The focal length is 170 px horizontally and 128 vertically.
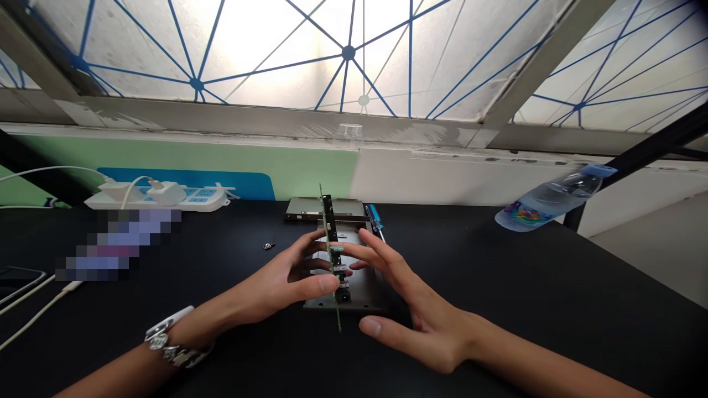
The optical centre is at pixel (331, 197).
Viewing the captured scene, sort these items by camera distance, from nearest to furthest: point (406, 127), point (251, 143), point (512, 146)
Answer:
1. point (251, 143)
2. point (406, 127)
3. point (512, 146)

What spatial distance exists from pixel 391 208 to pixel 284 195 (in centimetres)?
30.3

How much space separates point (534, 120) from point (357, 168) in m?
0.48

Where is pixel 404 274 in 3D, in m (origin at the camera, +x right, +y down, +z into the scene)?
(0.067, 0.093, 0.159)

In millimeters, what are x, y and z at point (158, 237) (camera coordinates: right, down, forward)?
(-411, 126, 416)

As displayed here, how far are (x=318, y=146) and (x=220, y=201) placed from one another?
0.859ft

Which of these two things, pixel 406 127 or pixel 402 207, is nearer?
pixel 406 127

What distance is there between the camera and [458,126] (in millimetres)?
385

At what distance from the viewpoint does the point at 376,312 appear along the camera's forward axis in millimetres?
217

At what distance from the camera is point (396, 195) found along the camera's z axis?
44.5 centimetres

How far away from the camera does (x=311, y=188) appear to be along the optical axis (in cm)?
42.4

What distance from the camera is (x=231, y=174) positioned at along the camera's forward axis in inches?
15.18

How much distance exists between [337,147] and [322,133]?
0.07 m

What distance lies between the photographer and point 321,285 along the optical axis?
0.454 ft

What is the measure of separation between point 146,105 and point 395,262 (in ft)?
3.58

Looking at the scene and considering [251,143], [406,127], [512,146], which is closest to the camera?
[251,143]

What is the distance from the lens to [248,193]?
1.392ft

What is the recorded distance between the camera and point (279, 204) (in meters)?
0.45

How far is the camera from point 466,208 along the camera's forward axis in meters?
0.50

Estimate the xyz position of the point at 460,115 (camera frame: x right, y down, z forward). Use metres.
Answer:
(0.278, -0.232, 0.374)

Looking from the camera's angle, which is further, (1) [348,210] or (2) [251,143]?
(1) [348,210]

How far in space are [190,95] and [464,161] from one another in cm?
57.0
